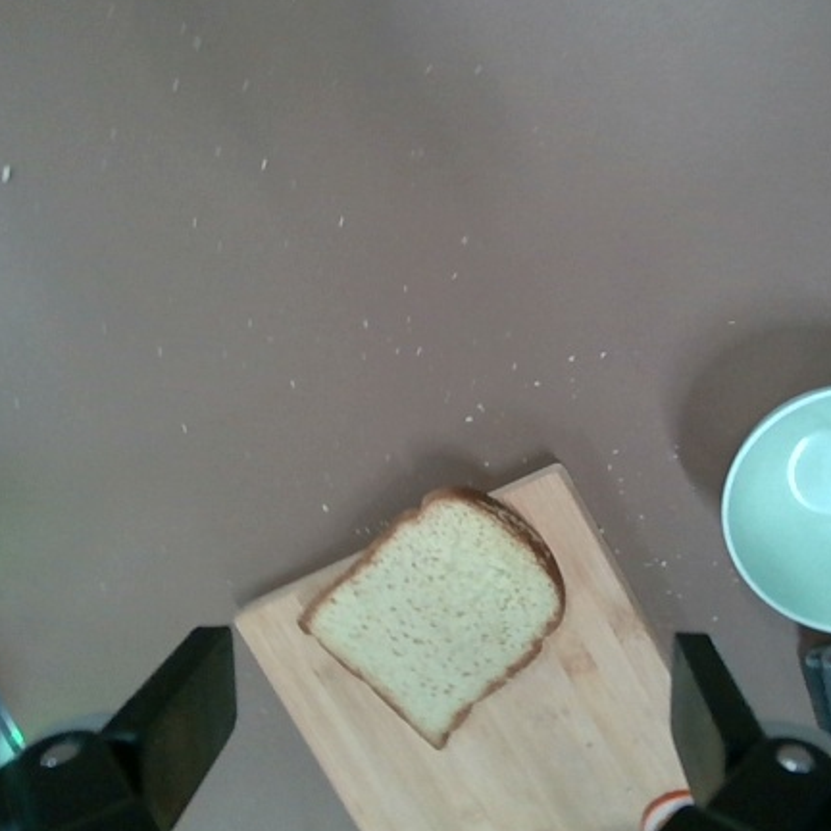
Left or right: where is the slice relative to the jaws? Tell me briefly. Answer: Left, no doubt.
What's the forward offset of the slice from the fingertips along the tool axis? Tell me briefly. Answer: Still 240 millimetres.
